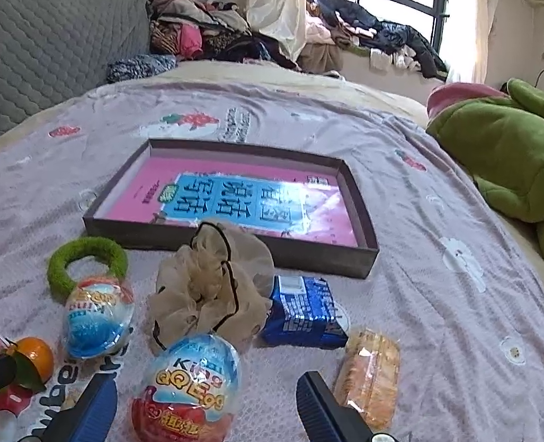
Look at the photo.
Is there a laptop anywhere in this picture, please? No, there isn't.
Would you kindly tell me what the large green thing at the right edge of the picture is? It looks like a plush toy.
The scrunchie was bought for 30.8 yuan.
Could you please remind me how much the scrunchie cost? 30.8 yuan
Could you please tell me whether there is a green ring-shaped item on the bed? Yes, there is a fuzzy green ring on the left side.
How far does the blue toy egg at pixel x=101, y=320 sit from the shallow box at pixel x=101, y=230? ~14.0 centimetres
